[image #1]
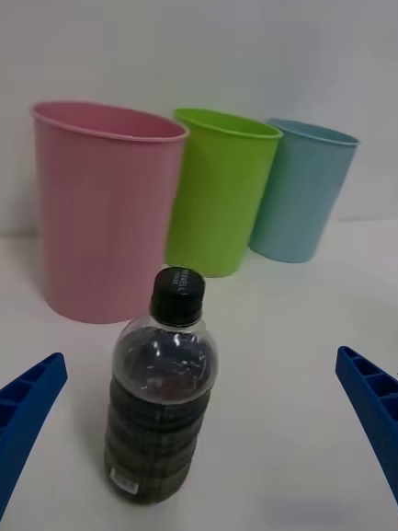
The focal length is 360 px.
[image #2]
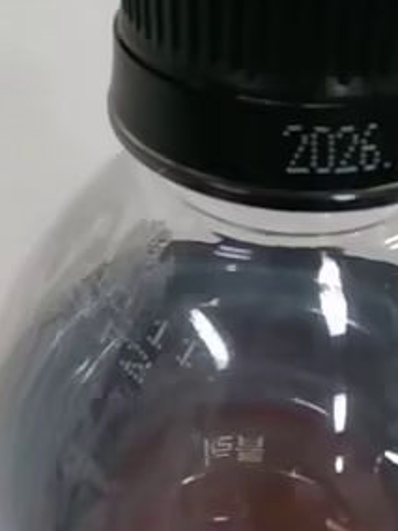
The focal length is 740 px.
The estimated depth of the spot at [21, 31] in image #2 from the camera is 24.3 cm.
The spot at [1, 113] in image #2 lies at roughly 25.4 cm from the camera.
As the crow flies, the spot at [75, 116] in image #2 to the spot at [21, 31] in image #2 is 3.4 cm.
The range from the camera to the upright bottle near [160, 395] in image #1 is 21.0 cm.
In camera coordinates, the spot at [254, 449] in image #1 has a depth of 32.1 cm.
